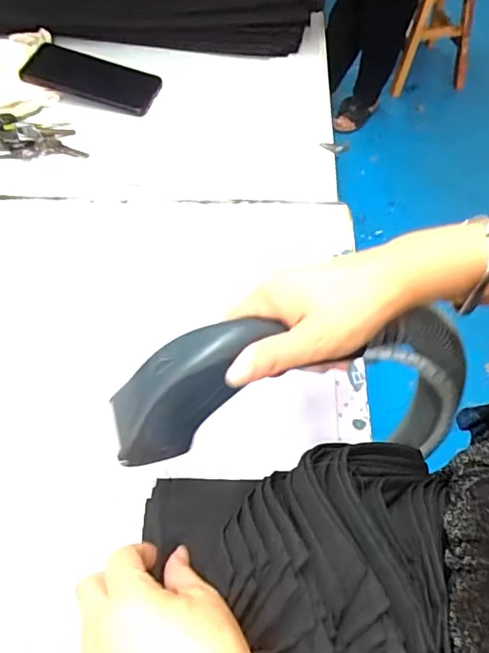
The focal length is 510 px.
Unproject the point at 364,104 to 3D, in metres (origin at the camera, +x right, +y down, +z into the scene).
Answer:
(0.484, -0.899, 2.084)

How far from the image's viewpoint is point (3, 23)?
71.7cm

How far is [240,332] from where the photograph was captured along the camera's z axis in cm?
33.0

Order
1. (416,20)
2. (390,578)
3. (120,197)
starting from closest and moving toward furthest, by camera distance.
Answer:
1. (390,578)
2. (120,197)
3. (416,20)

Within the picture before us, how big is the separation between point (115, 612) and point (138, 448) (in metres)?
0.092

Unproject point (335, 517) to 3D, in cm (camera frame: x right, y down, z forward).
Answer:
(5.4, 11.3, 30.6)

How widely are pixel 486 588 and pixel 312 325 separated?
162 mm

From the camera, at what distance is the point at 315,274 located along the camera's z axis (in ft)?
1.120

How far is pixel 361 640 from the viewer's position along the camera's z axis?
264 millimetres

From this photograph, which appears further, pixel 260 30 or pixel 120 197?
pixel 260 30

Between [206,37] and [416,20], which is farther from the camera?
[416,20]

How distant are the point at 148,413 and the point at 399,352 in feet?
0.619

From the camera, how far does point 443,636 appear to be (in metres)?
0.269

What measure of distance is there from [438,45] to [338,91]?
0.579 meters

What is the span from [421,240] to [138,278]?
358 millimetres

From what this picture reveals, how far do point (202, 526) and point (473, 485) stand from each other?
0.623 feet

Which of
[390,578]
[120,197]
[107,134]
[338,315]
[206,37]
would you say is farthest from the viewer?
[206,37]

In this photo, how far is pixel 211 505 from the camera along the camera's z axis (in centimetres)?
37.9

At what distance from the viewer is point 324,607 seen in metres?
0.288

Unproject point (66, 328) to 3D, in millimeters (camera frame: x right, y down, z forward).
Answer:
(-221, 3, 639)

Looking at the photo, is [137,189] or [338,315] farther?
[137,189]

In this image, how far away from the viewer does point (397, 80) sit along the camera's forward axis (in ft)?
6.998

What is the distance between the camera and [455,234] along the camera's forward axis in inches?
13.02
